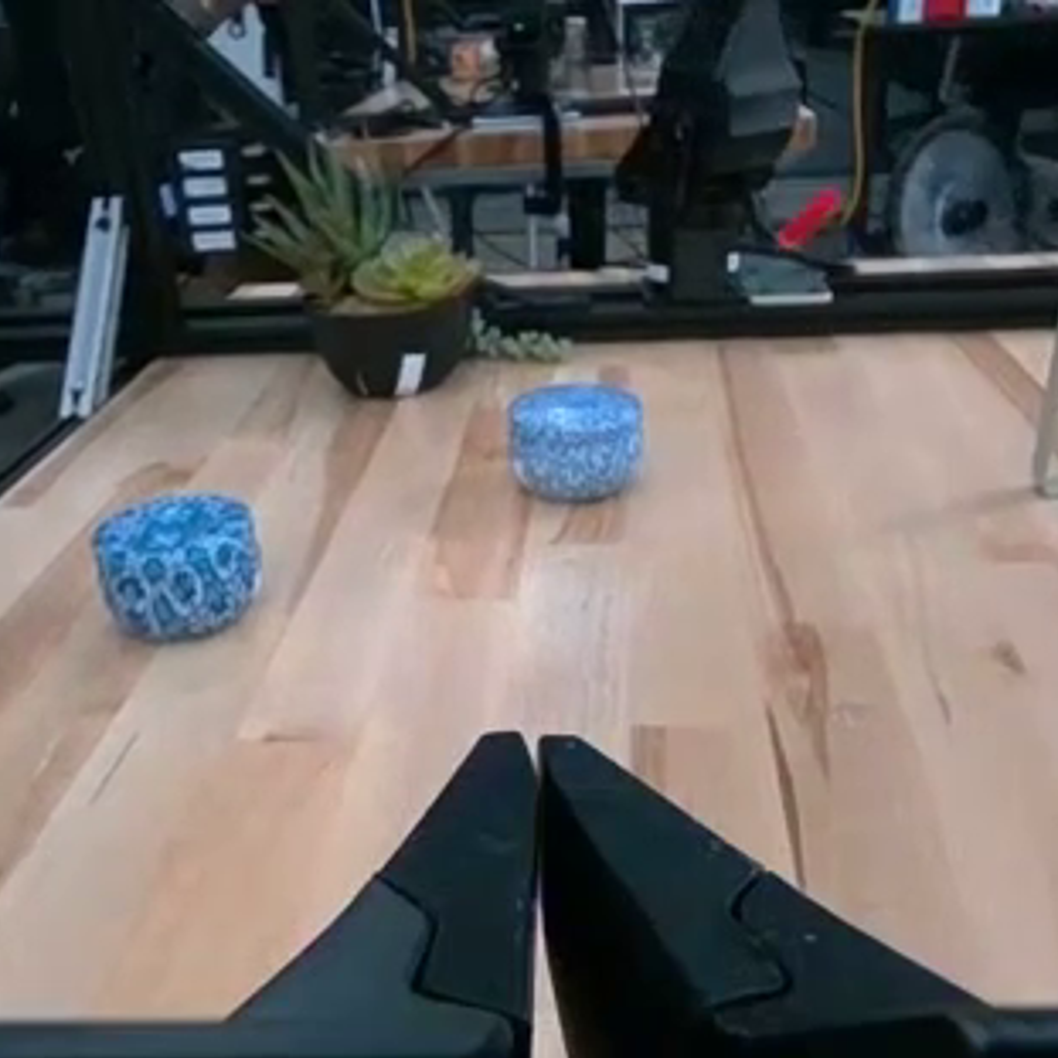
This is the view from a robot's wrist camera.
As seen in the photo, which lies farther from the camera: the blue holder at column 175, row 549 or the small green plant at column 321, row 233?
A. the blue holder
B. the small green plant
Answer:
B. the small green plant
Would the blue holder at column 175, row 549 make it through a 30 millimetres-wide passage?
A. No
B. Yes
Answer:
A. No
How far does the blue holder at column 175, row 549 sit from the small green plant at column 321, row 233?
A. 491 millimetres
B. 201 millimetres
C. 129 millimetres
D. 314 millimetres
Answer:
D. 314 millimetres
